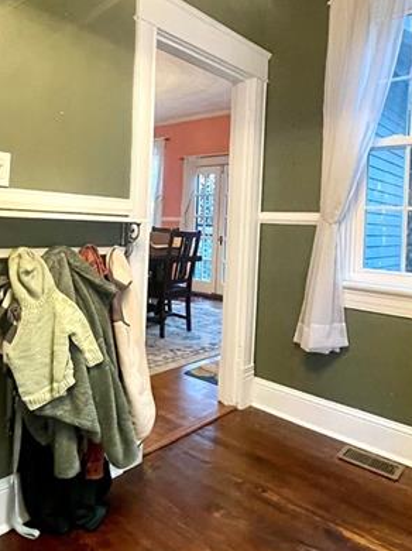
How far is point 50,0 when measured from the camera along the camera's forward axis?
1532 millimetres

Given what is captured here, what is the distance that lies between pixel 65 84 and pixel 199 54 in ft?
2.95

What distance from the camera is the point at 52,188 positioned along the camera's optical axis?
1649 mm

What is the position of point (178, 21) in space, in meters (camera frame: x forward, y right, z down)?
(2.03, -0.14, -1.27)

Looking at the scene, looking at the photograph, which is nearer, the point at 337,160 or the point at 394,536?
the point at 394,536

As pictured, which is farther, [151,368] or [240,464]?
[151,368]

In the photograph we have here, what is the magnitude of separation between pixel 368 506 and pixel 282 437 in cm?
62

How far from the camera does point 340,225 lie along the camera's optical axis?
2.42 m

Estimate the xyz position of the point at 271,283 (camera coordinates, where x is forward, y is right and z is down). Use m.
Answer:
(2.80, 0.41, 0.02)

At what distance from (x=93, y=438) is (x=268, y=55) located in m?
2.38

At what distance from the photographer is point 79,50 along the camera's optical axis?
5.41 ft

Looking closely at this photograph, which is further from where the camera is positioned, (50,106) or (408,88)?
(408,88)

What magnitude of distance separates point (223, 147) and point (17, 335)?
5.41m

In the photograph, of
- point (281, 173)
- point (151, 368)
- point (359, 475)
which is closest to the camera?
point (359, 475)

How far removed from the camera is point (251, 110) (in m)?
2.64

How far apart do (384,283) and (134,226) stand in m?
1.37

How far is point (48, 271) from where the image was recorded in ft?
4.98

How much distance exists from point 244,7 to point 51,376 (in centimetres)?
230

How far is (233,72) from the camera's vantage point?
2.47 meters

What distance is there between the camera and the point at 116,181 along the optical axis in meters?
1.88

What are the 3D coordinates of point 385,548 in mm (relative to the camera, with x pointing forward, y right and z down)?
(1718, 645, 958)

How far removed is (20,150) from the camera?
1.54 meters

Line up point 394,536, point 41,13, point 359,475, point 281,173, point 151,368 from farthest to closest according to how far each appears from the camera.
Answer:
point 151,368, point 281,173, point 359,475, point 394,536, point 41,13
